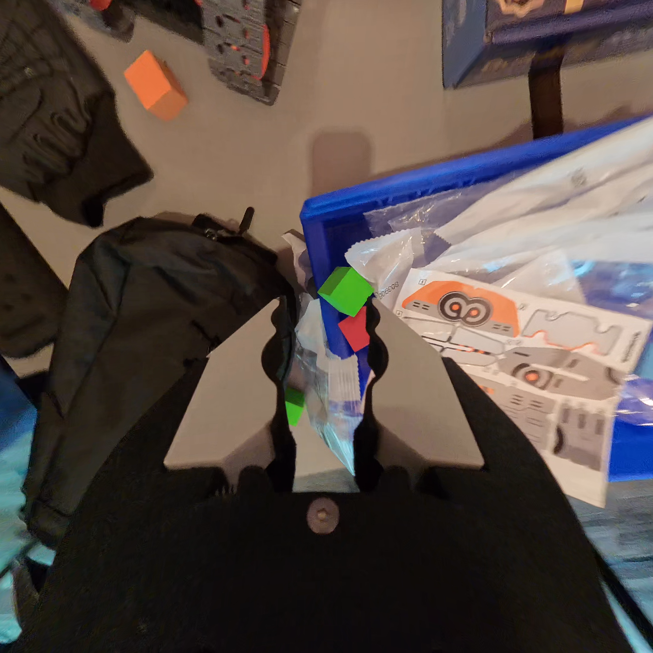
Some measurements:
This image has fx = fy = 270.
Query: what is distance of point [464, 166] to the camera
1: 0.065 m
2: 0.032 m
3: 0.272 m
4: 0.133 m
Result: 4: 0.133 m
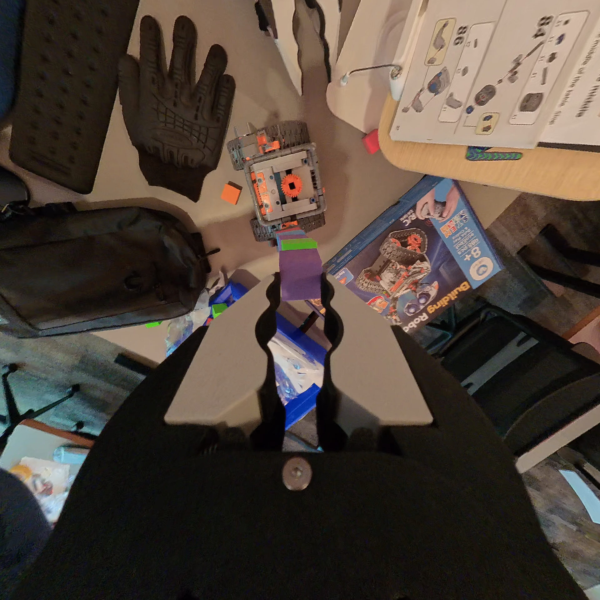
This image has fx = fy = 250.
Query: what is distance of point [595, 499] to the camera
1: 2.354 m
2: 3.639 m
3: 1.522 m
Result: 1: 2.354 m
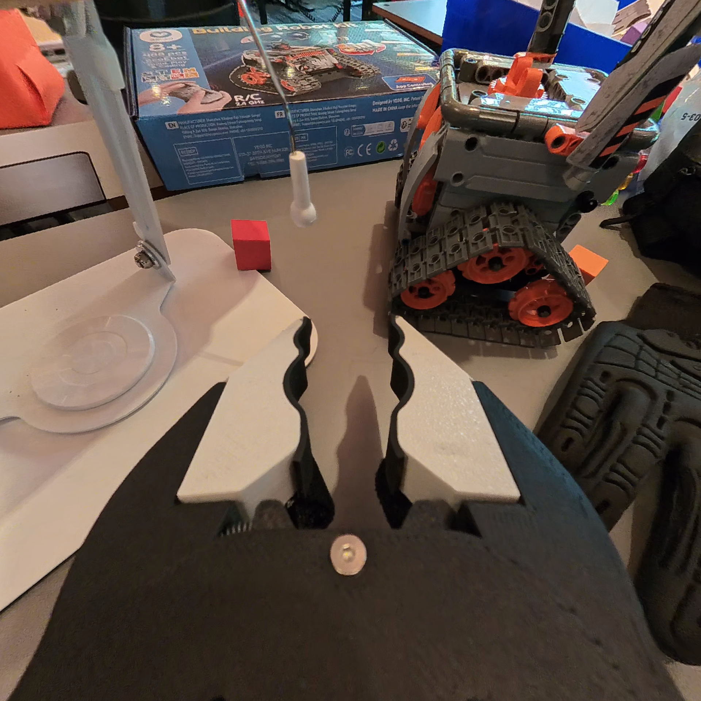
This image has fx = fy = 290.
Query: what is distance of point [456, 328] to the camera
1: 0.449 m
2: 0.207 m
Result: 2: 0.207 m
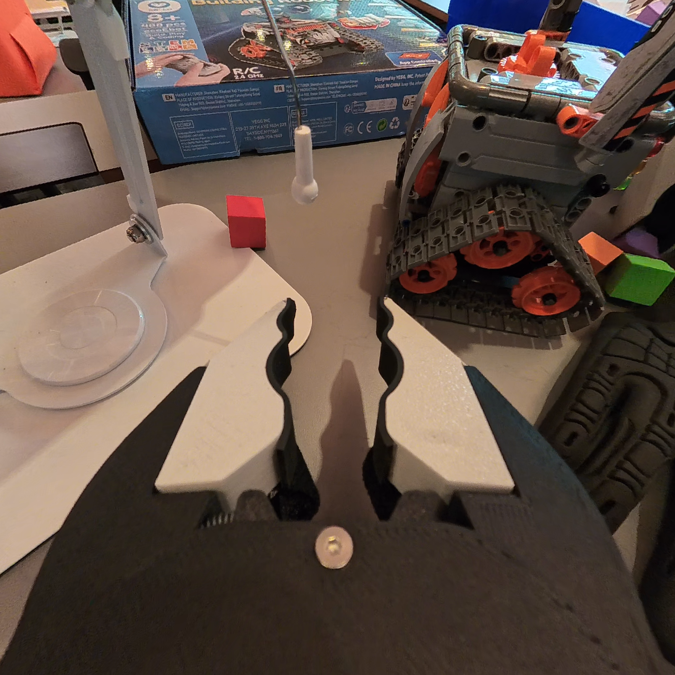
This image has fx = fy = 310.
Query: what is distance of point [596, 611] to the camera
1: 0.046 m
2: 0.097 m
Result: 1: 0.046 m
